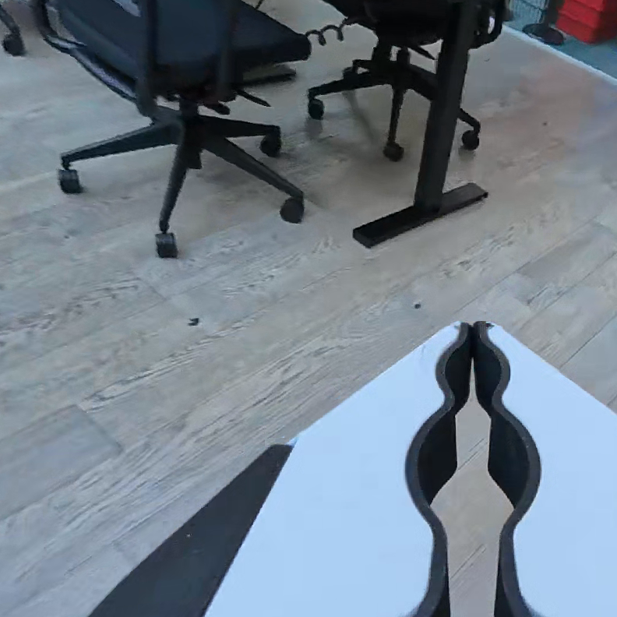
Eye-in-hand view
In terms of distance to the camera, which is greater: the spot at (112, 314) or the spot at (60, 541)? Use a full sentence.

Between the spot at (112, 314) and the spot at (60, 541), the more distant from the lens is the spot at (112, 314).

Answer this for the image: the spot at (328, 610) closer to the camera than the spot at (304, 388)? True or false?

true

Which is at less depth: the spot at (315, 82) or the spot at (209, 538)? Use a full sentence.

Of the spot at (315, 82) and the spot at (209, 538), the lower depth value goes to the spot at (209, 538).

